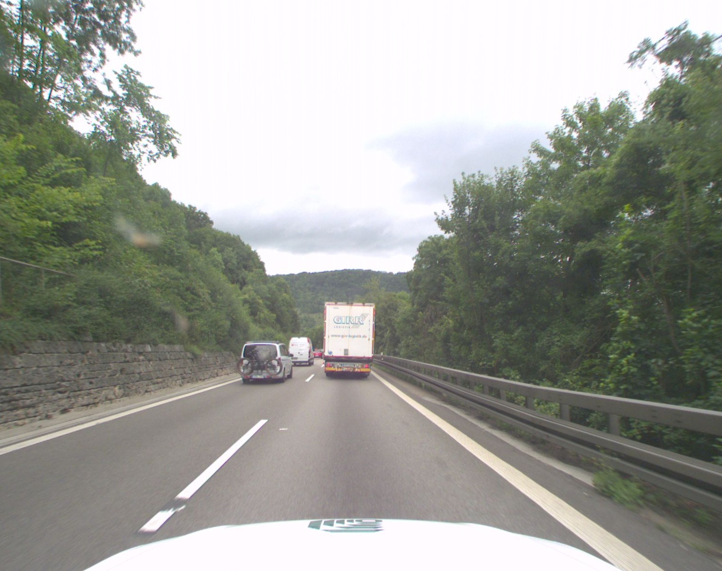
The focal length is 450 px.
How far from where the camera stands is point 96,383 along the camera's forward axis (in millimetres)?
11466

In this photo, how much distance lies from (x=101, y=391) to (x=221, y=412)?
12.5 ft

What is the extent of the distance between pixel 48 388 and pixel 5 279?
8.74ft

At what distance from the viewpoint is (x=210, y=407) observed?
11.5m

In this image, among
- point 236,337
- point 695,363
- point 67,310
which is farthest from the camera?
point 236,337

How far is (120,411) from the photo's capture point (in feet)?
34.8

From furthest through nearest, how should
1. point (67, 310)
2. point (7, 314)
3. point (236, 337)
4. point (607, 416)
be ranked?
point (236, 337) → point (67, 310) → point (7, 314) → point (607, 416)

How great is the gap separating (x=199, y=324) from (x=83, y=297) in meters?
10.3

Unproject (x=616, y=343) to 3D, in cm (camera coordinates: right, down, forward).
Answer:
(668, 154, 1224)

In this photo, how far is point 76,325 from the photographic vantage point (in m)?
11.3

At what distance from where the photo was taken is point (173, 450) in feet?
21.1

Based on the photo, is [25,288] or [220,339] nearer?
[25,288]

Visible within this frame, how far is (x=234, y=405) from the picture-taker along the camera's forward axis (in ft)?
39.3

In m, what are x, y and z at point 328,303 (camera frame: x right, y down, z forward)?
(-1.70, 0.93, 22.46)

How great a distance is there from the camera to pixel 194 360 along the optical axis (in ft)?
66.0

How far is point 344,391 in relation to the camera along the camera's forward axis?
16.2 metres

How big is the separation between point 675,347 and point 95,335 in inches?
613

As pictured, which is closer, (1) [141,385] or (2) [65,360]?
(2) [65,360]

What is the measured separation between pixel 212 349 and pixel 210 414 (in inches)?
548

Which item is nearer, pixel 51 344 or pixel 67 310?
pixel 51 344

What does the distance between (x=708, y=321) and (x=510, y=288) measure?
11712mm

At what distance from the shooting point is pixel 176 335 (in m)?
19.2

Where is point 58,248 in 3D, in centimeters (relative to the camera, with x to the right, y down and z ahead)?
(-836, -97, 1236)
